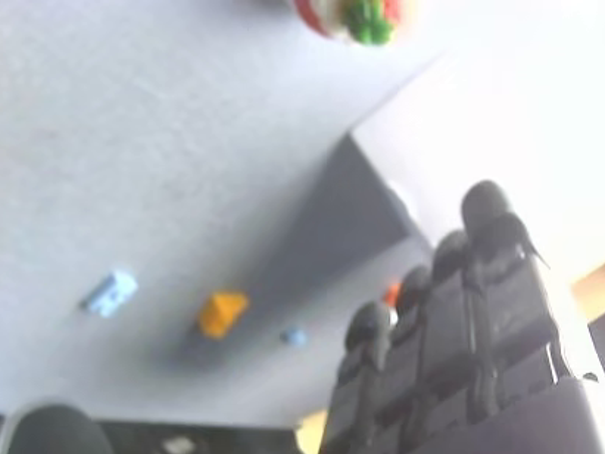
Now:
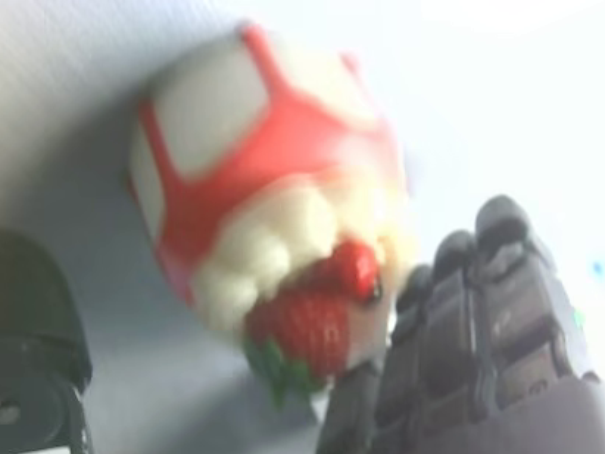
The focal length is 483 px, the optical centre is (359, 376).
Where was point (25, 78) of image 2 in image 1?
out of view
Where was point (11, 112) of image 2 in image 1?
out of view
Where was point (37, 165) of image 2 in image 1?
out of view
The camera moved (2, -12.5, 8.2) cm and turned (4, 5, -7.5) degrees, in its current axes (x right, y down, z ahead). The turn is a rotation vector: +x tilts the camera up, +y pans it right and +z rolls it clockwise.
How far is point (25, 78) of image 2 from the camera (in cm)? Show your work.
In image 1: out of view, so can't triangulate
Estimated depth ≈ 9.5 cm
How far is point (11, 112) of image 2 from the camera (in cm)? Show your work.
In image 1: out of view, so can't triangulate
Estimated depth ≈ 9.9 cm
